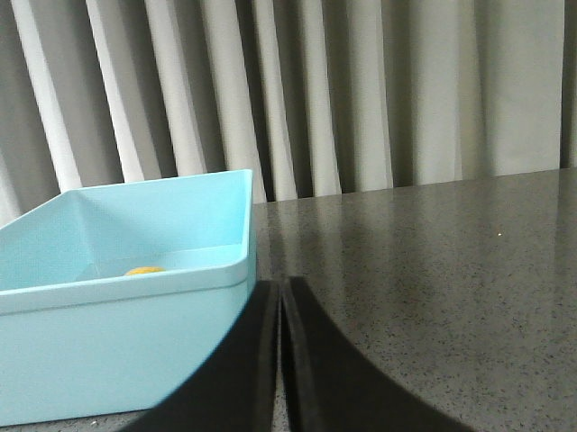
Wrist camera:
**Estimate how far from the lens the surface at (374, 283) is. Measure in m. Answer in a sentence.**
Looking through the camera, the surface at (374, 283) is about 0.45 m away.

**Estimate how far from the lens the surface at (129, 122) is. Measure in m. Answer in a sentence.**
Looking through the camera, the surface at (129, 122) is about 0.73 m away.

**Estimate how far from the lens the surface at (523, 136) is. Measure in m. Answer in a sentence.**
Looking through the camera, the surface at (523, 136) is about 0.77 m away.

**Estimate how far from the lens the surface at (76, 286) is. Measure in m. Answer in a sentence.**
Looking through the camera, the surface at (76, 286) is about 0.27 m away.

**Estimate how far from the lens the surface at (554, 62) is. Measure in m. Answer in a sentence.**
Looking through the camera, the surface at (554, 62) is about 0.73 m away.

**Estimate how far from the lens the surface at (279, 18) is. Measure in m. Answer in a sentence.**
Looking through the camera, the surface at (279, 18) is about 0.72 m away.

